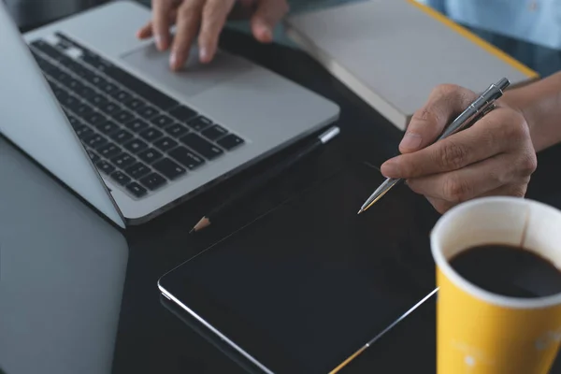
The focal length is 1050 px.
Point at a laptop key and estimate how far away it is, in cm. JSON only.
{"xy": [140, 88], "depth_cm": 96.2}
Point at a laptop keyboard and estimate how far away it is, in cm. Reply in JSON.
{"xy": [127, 119], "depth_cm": 91.5}
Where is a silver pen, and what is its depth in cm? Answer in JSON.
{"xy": [450, 130], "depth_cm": 76.8}
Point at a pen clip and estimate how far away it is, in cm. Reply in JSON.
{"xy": [481, 115], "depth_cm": 78.0}
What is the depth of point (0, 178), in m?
0.870
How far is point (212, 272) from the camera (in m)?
0.750
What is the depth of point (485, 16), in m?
1.163
